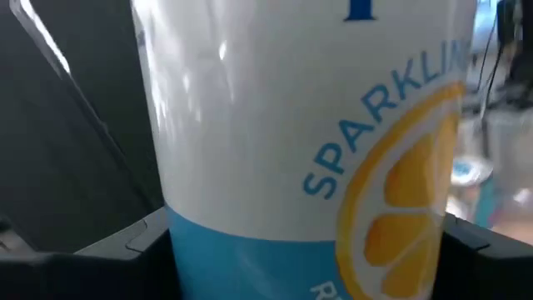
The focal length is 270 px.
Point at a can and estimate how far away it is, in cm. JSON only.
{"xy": [306, 90], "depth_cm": 4.8}
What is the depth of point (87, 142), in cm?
139.9
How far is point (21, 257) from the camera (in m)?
0.035
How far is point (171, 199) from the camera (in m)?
0.065
